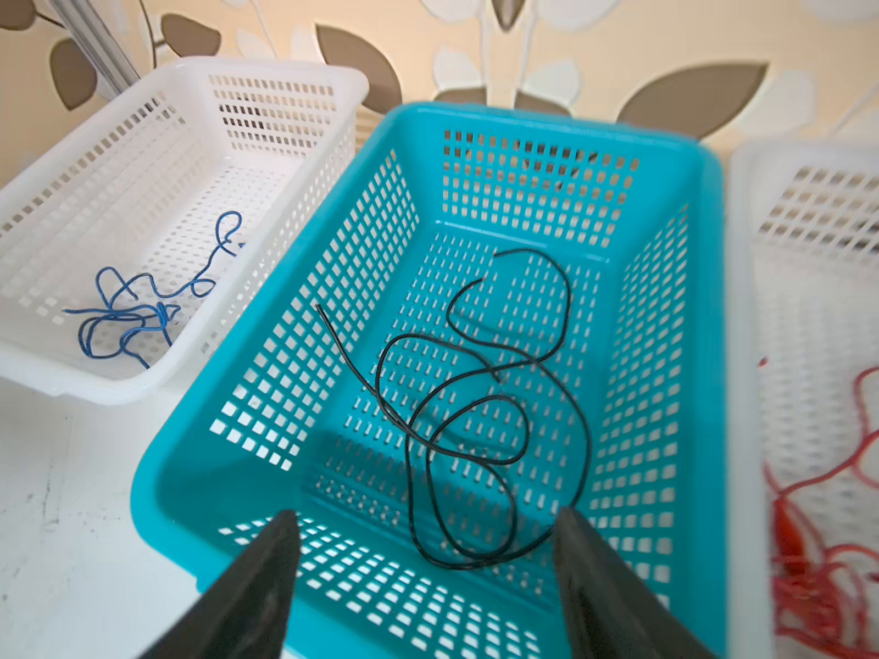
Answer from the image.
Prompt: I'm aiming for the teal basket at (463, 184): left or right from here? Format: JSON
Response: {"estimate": "right"}

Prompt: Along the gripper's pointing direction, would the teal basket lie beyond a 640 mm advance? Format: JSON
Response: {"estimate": false}

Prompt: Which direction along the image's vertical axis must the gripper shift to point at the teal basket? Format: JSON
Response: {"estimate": "up"}

